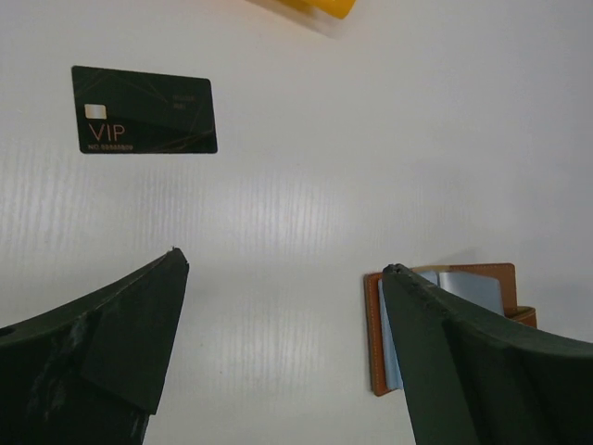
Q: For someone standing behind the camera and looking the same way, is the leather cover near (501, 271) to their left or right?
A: right
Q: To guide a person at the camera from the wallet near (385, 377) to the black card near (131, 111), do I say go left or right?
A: left
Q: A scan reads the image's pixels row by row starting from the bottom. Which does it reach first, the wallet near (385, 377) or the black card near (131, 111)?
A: the wallet
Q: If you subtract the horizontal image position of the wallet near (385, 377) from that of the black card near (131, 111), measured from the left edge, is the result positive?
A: no
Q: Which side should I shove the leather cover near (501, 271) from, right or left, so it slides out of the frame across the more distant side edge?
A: right
